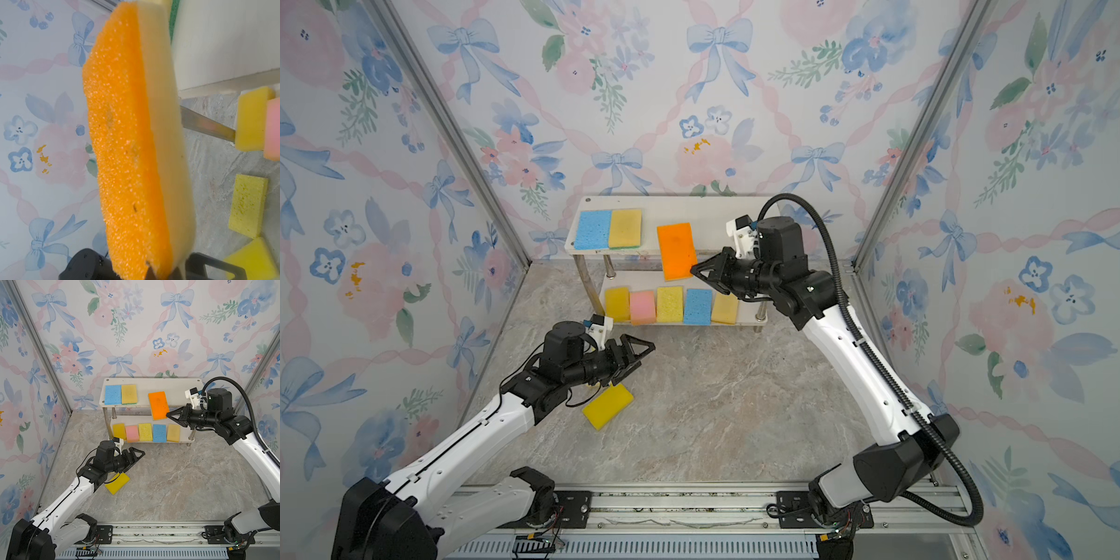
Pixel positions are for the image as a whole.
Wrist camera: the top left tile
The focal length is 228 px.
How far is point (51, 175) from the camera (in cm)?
64.2
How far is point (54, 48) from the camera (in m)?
0.630
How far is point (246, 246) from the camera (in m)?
0.478
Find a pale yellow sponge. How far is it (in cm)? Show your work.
Location: (248, 204)
Opposite edges: (232, 203), (263, 209)
Apparent size = √((263 − 232)² + (209 − 203)²) = 32 px
Physical size ≈ 7.3 cm
Distance = focal length × physical size ÷ apparent size = 228 × 7.3 ÷ 32 = 52.0 cm
